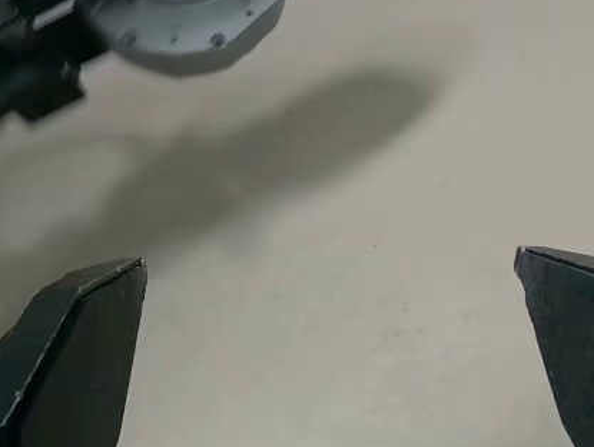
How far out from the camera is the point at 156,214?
0.266 meters

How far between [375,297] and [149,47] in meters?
0.121

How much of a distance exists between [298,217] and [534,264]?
0.151 metres

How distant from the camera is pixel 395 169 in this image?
0.811 ft

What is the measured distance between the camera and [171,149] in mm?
290

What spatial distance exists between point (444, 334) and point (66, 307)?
15.2 cm

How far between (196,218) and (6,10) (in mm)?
118

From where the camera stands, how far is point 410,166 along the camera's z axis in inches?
9.67

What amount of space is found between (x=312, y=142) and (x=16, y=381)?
21.9cm

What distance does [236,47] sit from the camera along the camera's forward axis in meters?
0.200

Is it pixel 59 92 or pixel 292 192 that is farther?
pixel 292 192

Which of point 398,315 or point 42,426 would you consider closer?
point 42,426

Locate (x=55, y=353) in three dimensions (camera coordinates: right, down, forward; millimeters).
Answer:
(-29, 15, 65)

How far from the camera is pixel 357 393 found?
194 mm

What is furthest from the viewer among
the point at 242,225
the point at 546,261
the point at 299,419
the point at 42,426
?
the point at 242,225

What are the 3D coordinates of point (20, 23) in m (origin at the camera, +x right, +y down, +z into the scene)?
(-0.089, -0.065, 0.175)

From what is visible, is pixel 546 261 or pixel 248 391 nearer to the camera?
pixel 546 261

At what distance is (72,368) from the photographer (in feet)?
0.224

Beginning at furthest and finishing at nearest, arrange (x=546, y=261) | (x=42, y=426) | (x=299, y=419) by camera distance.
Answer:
(x=299, y=419)
(x=546, y=261)
(x=42, y=426)

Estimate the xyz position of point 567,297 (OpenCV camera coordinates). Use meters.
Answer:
(0.042, 0.011, 0.090)

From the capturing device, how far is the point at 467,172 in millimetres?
237

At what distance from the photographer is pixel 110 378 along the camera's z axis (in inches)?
3.25
